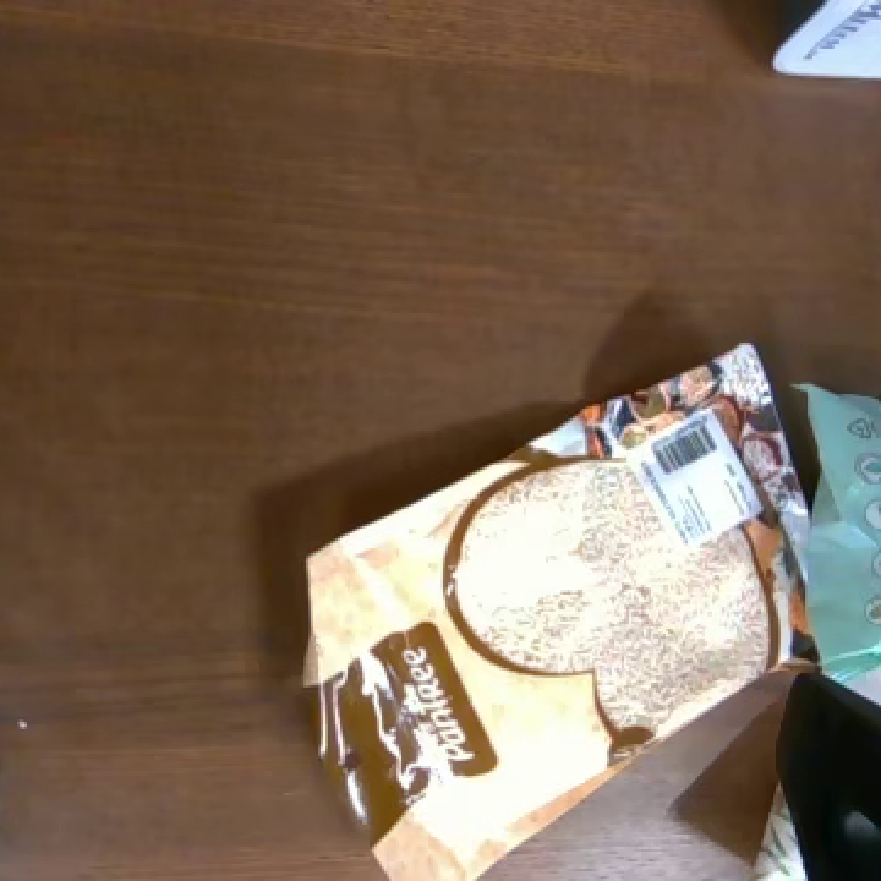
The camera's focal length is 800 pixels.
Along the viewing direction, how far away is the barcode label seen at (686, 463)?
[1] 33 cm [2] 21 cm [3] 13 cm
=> [1] 33 cm
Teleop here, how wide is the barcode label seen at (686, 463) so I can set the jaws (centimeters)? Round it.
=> 4 cm
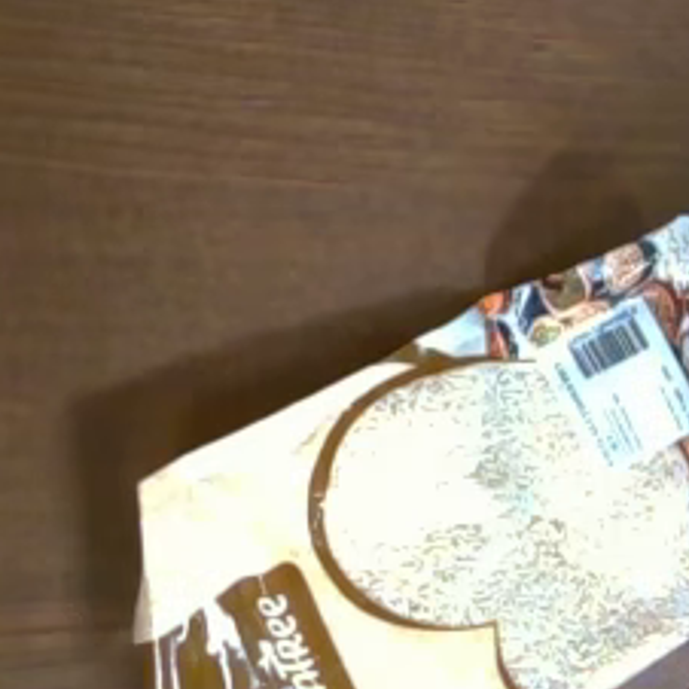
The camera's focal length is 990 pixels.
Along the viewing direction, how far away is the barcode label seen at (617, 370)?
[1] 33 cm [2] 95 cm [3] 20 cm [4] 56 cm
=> [1] 33 cm
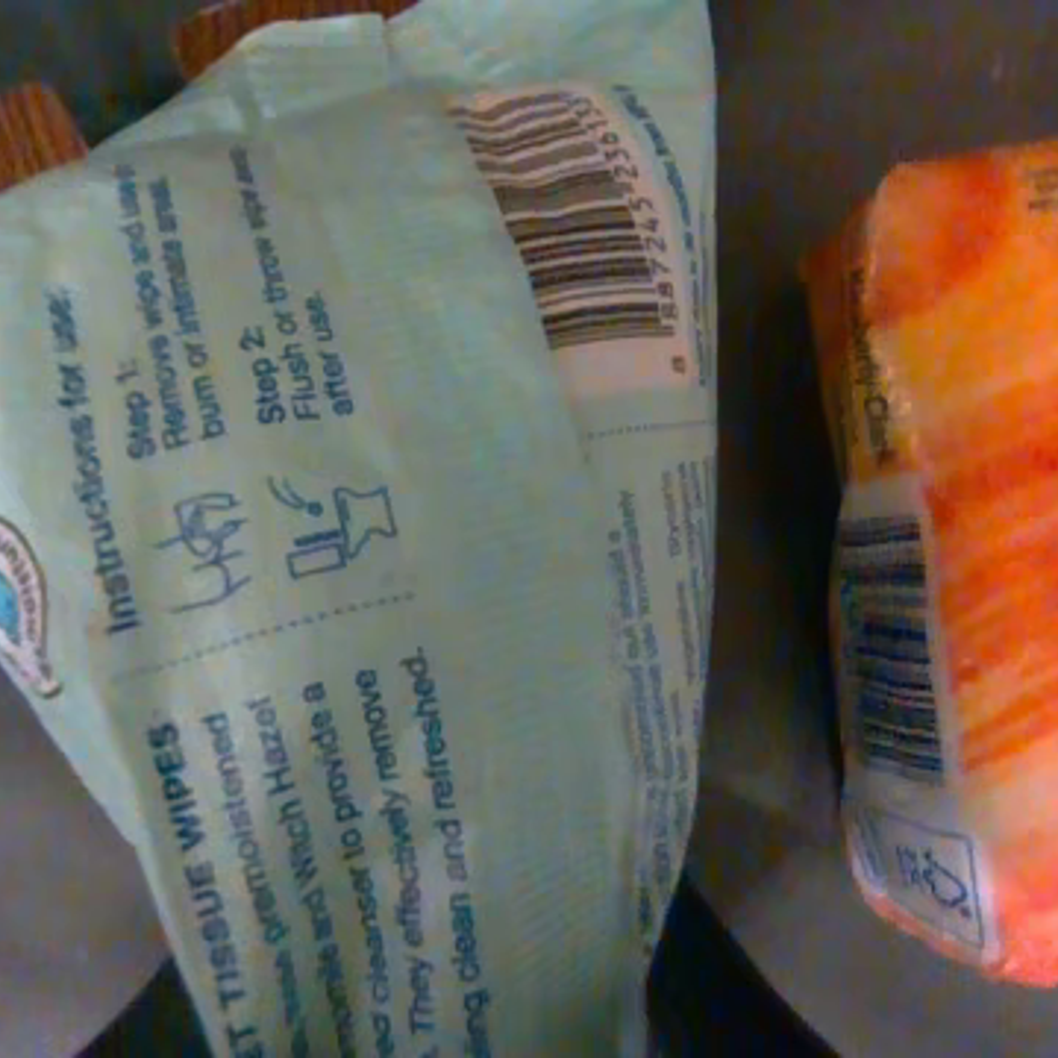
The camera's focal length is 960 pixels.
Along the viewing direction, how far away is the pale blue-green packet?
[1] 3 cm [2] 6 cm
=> [2] 6 cm
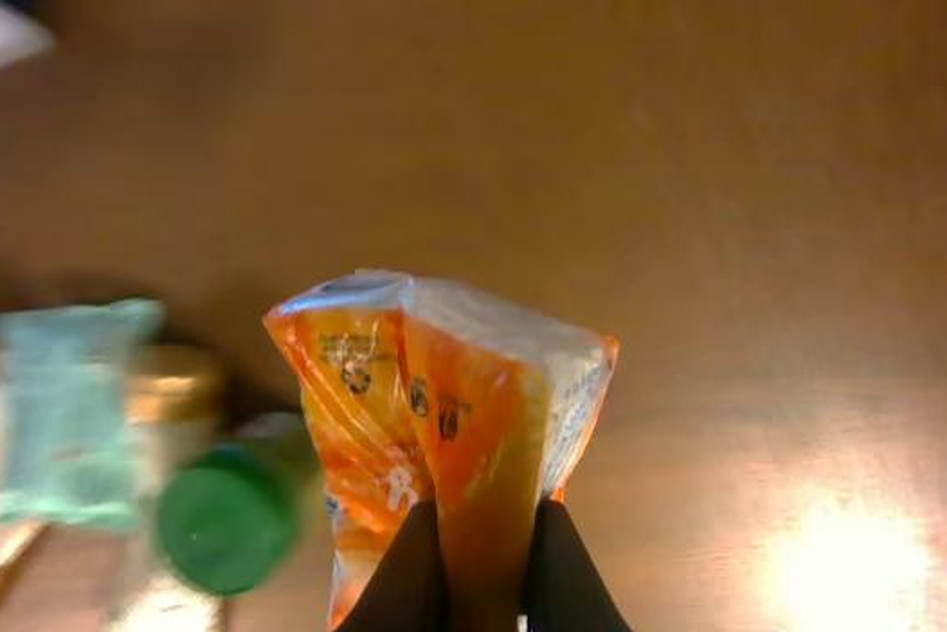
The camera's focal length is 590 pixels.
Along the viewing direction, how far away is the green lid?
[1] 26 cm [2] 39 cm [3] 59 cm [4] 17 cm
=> [1] 26 cm
